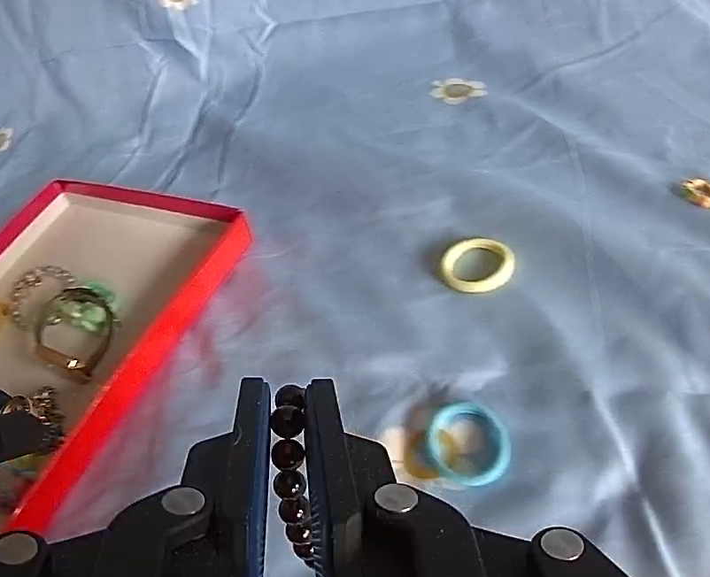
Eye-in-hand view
<question>How far is it from pixel column 231, row 557 over to pixel column 371, row 376 in cm?</question>
<answer>20cm.</answer>
<question>Can you measure pixel column 635, row 300 to pixel column 438, row 69 in cm?</question>
<answer>29cm.</answer>
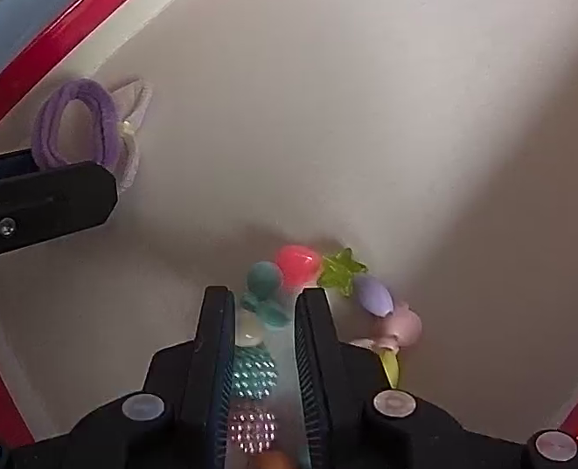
<question>How far is it from pixel column 513, row 399 over to pixel column 413, row 63 in cm?</question>
<answer>11cm.</answer>
<question>Can you measure pixel column 109, row 318 to pixel column 509, row 145 in cm?</question>
<answer>13cm.</answer>
